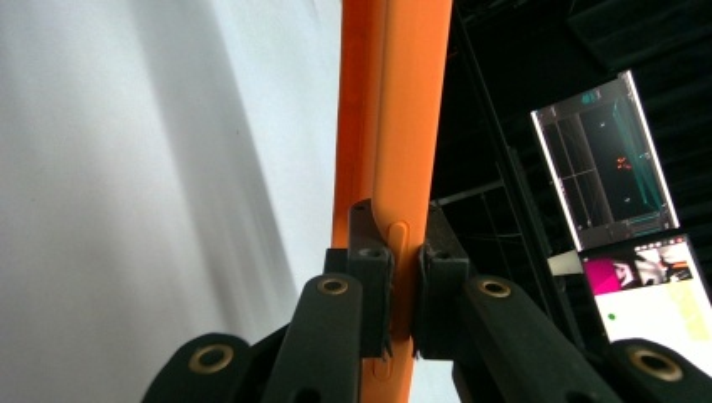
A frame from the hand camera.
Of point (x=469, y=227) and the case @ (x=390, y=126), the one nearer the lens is the case @ (x=390, y=126).
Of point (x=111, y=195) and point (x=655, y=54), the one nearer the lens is point (x=111, y=195).
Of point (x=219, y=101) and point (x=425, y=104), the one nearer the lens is point (x=425, y=104).
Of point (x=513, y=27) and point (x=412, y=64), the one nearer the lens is point (x=412, y=64).
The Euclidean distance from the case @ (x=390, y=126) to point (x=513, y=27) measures 1542 mm.
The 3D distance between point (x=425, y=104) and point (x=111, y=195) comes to 121 mm.
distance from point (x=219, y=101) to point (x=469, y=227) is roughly 1523 mm
